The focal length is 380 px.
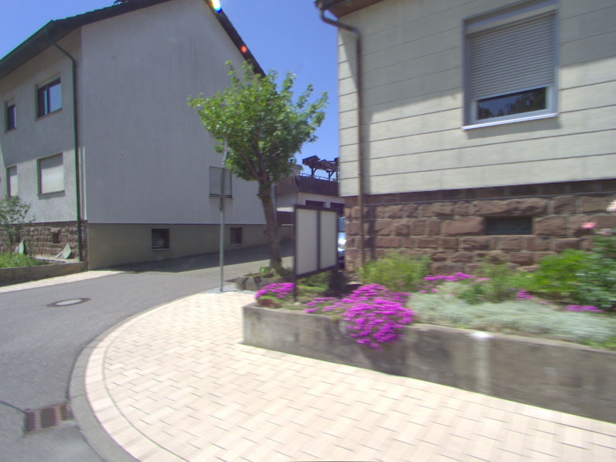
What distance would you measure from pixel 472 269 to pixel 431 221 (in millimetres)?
928

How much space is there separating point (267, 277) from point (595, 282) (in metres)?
5.88

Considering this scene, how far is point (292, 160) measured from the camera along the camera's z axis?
1005 centimetres

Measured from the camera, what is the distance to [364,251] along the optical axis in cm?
640

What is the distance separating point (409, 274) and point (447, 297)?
0.75 m

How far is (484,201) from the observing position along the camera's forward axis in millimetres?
5317

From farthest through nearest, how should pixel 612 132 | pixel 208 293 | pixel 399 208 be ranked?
pixel 208 293
pixel 399 208
pixel 612 132

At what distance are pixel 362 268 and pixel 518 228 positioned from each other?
231cm

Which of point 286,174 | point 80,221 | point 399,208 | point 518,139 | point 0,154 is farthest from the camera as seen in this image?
point 0,154

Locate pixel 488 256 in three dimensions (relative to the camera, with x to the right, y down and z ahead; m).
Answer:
(2.13, 0.30, 4.33)

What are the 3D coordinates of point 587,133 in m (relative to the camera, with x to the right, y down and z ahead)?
(3.50, -1.18, 4.53)

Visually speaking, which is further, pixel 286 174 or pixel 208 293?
pixel 286 174

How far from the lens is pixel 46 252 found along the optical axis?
1512cm

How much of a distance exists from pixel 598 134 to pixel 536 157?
27.7 inches

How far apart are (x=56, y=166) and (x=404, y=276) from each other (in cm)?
1470

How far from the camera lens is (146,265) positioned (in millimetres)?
13785

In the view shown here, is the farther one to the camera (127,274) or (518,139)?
(127,274)

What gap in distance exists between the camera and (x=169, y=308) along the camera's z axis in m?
7.04

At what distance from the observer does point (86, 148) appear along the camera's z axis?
42.3 ft

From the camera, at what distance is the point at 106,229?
13.3 meters

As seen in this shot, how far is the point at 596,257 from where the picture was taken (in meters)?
3.72

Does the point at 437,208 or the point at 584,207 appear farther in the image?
the point at 437,208

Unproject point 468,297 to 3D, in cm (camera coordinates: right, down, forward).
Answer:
(168, 67, 384)
